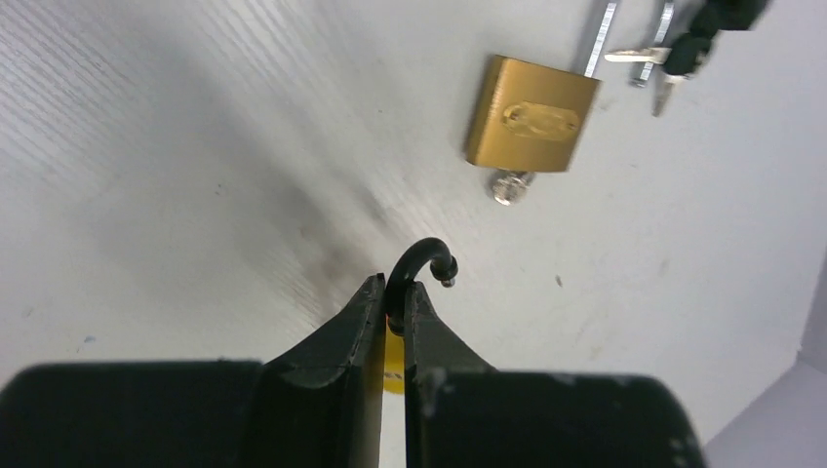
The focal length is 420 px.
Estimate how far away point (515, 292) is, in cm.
29.0
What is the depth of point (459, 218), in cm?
23.5
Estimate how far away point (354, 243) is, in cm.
21.1
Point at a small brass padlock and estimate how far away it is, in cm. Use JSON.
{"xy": [535, 99], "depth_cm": 19.8}
